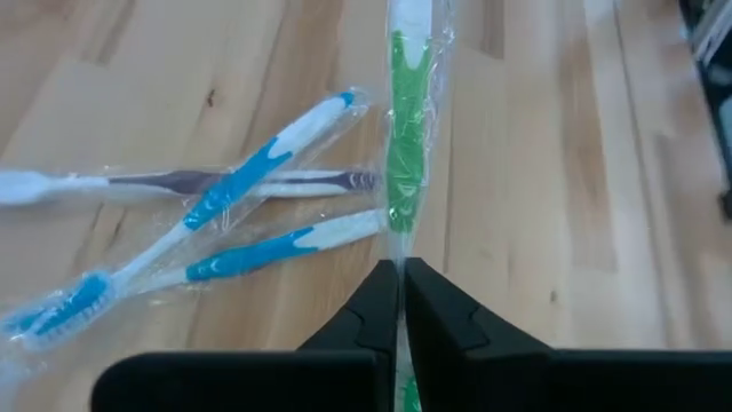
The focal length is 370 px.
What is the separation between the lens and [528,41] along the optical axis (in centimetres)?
30.5

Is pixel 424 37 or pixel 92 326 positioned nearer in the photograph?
pixel 424 37

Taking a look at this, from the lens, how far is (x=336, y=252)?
0.196m

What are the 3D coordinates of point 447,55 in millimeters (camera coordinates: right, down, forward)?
(58, -113, 270)

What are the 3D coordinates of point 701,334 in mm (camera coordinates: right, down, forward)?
(233, 88, 257)

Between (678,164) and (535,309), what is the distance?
0.214m

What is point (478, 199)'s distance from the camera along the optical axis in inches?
9.27

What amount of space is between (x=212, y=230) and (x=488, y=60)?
233mm

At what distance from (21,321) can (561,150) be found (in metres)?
0.322

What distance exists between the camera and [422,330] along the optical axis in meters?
0.080

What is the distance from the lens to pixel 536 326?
0.218m

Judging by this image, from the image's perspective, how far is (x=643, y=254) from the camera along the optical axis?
266mm

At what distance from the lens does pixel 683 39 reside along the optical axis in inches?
15.28

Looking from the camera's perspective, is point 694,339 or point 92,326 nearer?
point 92,326

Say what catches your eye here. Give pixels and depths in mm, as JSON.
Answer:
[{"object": "thin toothbrushes", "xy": [235, 188], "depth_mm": 179}]

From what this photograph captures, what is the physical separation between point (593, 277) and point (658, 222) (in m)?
0.090

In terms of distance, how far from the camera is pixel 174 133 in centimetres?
19.0

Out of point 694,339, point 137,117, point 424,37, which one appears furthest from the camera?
point 694,339
